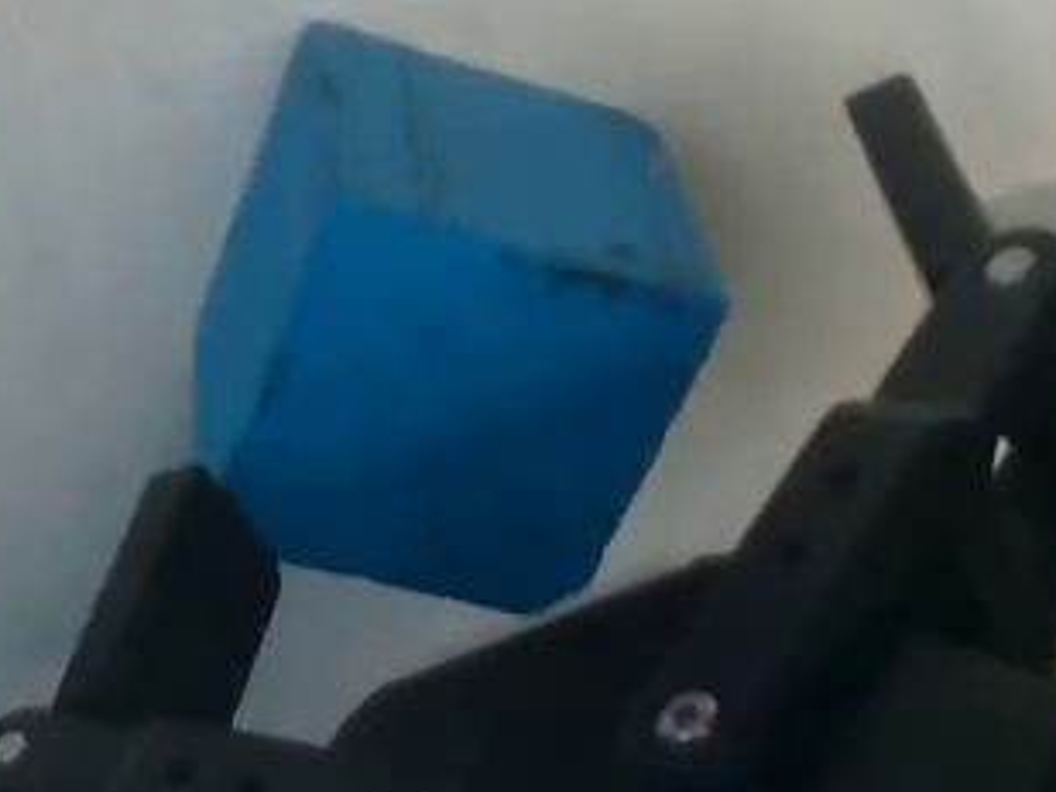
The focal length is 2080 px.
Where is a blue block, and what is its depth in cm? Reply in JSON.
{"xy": [468, 306], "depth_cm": 23.8}
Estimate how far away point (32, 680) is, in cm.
32.8
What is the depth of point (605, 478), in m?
0.25
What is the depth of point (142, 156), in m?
0.28
